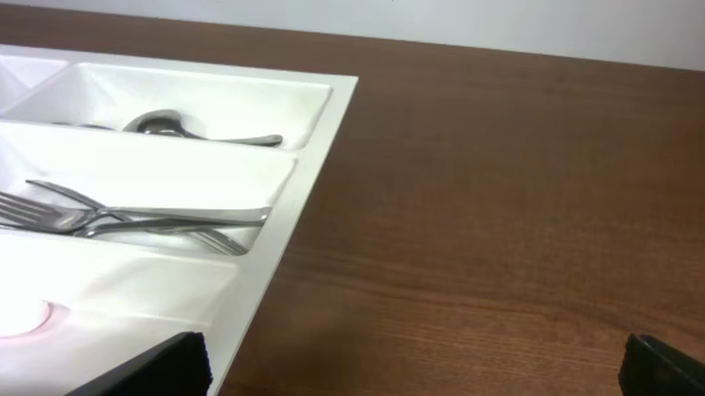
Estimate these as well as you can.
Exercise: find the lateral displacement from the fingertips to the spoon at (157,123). My estimate is 23 cm left.
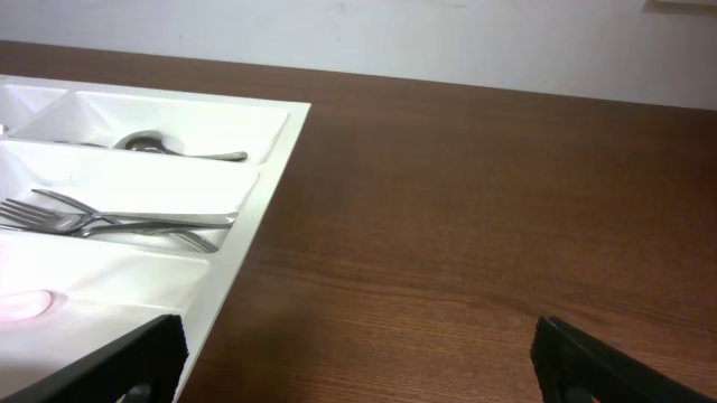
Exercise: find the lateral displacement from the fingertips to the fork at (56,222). My estimate is 26 cm left.
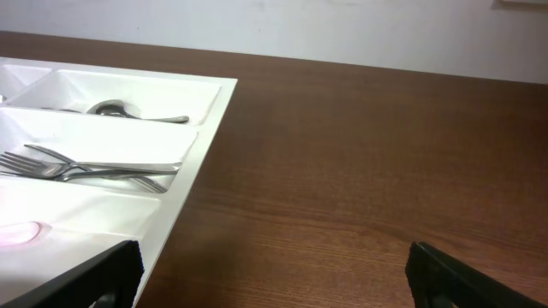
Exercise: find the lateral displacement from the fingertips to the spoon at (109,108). My estimate is 23 cm left.
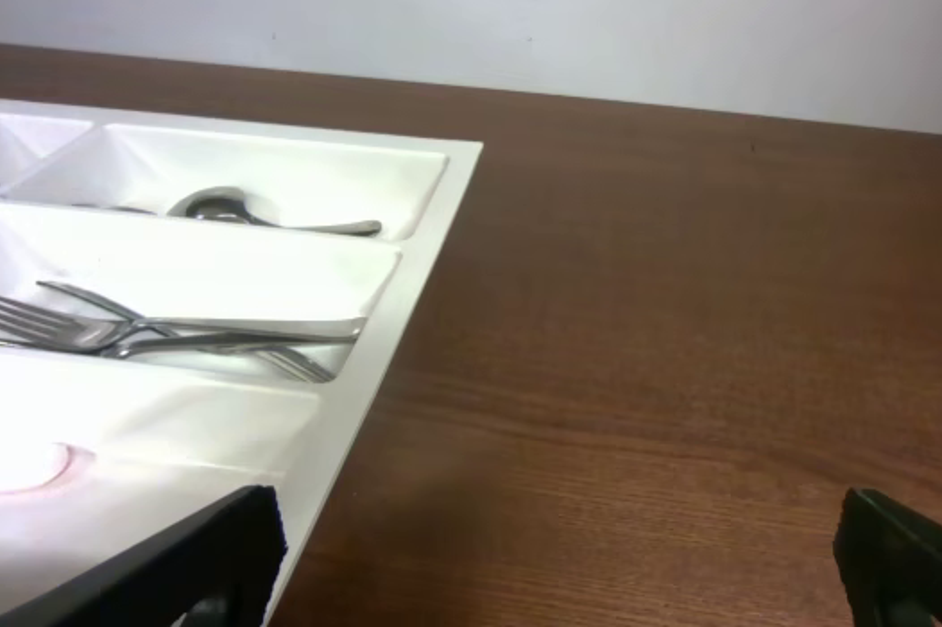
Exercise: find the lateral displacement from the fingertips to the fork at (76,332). My estimate is 26 cm left.
